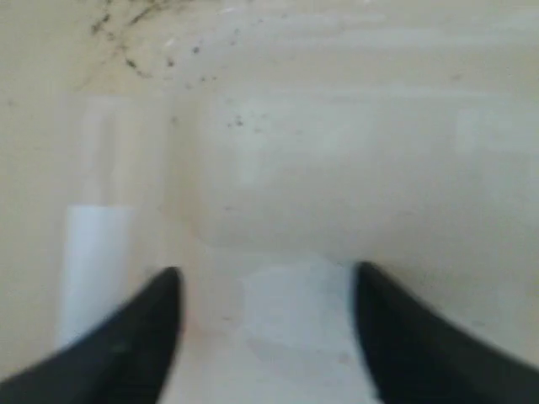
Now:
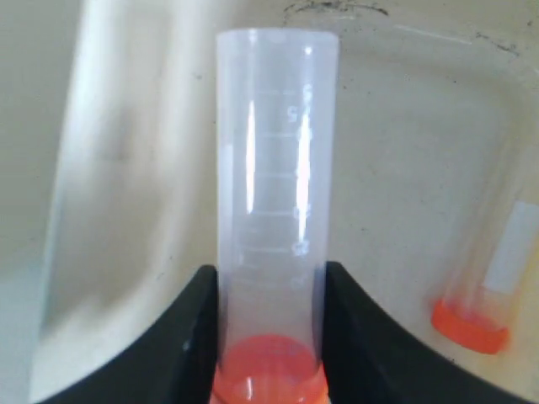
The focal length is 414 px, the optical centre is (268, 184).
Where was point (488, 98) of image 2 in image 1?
[530, 99]
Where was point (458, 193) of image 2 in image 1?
[505, 289]
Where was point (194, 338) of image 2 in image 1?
on the gripper
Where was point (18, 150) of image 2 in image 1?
out of view
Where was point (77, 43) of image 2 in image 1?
out of view
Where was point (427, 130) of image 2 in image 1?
[418, 181]
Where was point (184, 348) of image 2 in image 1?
on the gripper
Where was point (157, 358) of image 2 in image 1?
on the gripper
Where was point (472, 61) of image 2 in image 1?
[478, 33]
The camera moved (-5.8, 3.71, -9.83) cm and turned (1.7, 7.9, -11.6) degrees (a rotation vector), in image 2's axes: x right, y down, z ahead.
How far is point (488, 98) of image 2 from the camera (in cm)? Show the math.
In image 1: (530, 99)
Lens distortion: small
Without the rotation = (530, 99) rotated by (-1.7, -7.9, 11.6) degrees = (465, 162)
Shift in y = 162 − 98 = 64 px
Pixels from centre = 162 − 184 = -22 px
Depth = (focal length × move down − pixels from centre × move ahead) ÷ shift = (414 × 3.71 − (-22) × (-9.83)) ÷ 64 = (1535.94 − 216.26) ÷ 64 = 1319.68 ÷ 64 = 20.6 cm
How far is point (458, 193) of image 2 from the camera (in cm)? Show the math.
In image 1: (505, 289)
Lens distortion: small
Without the rotation = (505, 289) rotated by (-1.7, -7.9, 11.6) degrees = (411, 333)
Shift in y = 333 − 193 = 140 px
Pixels from centre = 333 − 184 = 149 px
Depth = (focal length × move down − pixels from centre × move ahead) ÷ shift = (414 × 3.71 − 149 × (-9.83)) ÷ 140 = (1535.94 − (-1464.67)) ÷ 140 = 3000.61 ÷ 140 = 21.4 cm
